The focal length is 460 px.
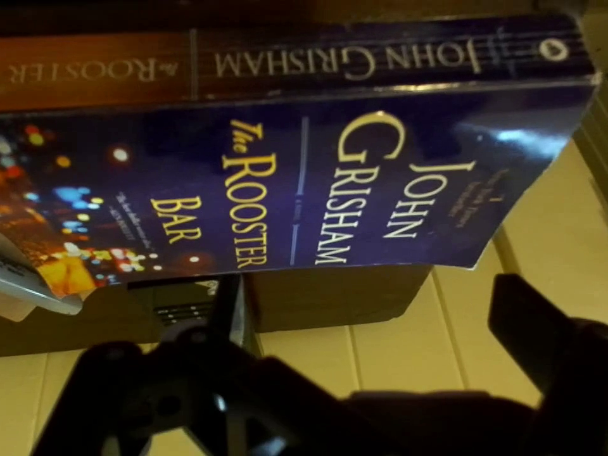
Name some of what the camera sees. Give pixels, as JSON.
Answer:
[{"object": "book", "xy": [267, 183]}]

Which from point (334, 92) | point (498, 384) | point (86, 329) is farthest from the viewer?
point (498, 384)

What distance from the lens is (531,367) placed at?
0.456 ft

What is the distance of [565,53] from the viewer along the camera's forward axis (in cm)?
12.5

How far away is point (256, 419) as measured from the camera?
92mm

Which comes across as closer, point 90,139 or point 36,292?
point 90,139

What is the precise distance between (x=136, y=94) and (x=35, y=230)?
70mm

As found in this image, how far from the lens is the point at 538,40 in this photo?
0.127 m

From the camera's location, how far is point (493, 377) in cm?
37.9

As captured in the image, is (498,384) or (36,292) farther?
(498,384)

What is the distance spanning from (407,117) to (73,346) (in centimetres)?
32.1

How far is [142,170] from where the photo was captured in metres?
0.134

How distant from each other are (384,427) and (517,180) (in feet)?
0.351

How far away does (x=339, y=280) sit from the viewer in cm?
28.7

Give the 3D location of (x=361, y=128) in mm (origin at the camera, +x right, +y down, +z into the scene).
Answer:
(16, -27, 128)

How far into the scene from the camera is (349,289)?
0.990 feet

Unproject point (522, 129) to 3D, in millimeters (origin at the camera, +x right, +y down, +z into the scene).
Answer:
(61, -28, 134)

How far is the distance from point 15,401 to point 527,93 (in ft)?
1.269
